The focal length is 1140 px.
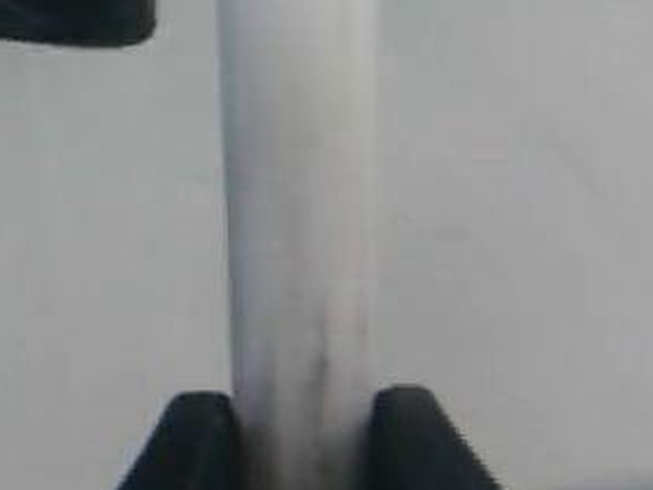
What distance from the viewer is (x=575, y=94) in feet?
1.651

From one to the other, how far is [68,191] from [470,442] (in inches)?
11.70

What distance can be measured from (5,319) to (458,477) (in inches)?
18.49

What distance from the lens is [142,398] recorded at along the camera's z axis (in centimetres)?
46.3

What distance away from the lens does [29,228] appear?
0.590m

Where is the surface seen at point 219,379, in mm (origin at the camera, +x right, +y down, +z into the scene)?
(-42, 53, 454)

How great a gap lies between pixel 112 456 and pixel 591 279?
0.192 meters

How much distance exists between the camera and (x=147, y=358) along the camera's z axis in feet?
1.575

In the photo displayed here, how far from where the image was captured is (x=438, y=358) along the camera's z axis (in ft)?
1.381

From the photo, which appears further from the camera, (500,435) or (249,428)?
(500,435)

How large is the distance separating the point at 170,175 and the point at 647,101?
233mm

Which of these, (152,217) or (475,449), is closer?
(475,449)

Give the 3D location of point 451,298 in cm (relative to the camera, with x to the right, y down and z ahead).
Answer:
(4.8, 2.0, 44.0)

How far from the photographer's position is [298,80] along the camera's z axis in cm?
9.0

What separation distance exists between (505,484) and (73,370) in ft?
0.673

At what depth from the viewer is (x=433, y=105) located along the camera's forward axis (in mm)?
537

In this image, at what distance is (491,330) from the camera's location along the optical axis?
42.0cm

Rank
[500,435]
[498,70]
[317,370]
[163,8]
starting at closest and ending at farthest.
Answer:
[317,370] → [500,435] → [498,70] → [163,8]

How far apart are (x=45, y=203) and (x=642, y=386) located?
343 mm

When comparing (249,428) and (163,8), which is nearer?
(249,428)

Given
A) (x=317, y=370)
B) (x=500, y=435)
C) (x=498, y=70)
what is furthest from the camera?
(x=498, y=70)

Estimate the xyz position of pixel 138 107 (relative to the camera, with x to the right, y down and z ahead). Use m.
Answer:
(-0.106, -0.077, 0.639)

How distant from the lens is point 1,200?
24.50 inches
